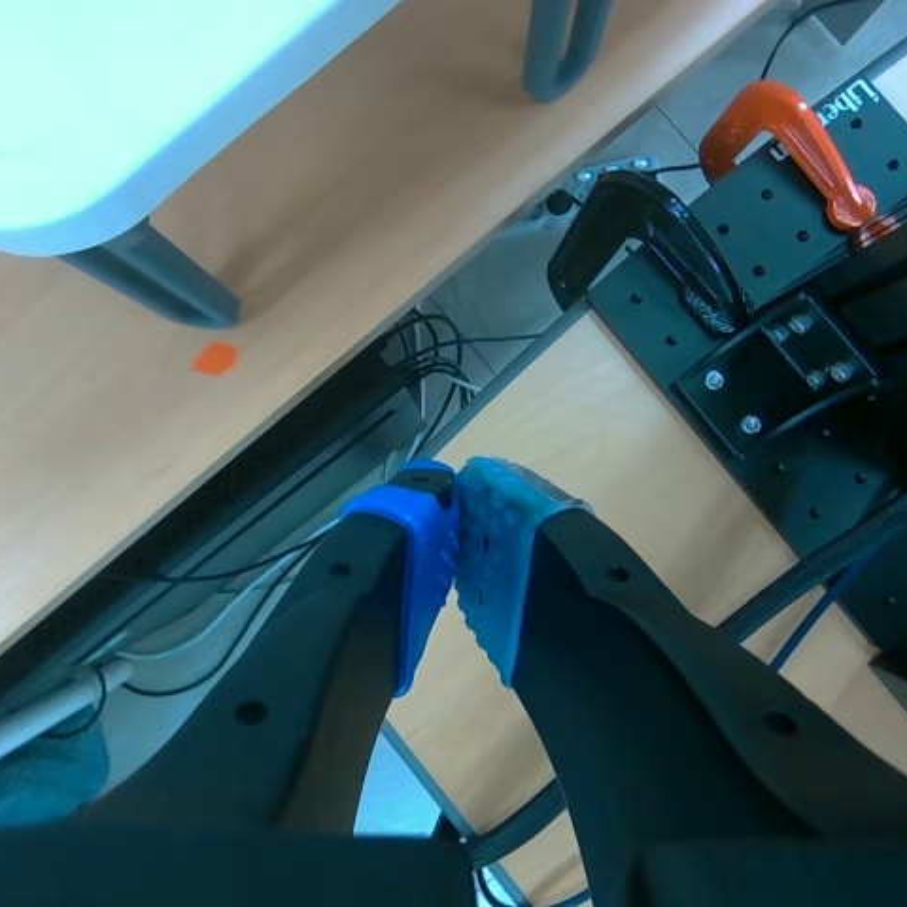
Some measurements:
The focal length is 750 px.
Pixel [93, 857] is 384 millimeters above the tabletop.
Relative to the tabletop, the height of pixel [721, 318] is 22 millimeters.
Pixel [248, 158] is 0 millimeters above the tabletop.
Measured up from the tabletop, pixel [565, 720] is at 328 millimeters.
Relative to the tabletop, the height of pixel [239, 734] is 363 millimeters.
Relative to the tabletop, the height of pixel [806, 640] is 0 millimeters.
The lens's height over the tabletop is 429 millimeters.
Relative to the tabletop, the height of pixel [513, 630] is 314 millimeters.
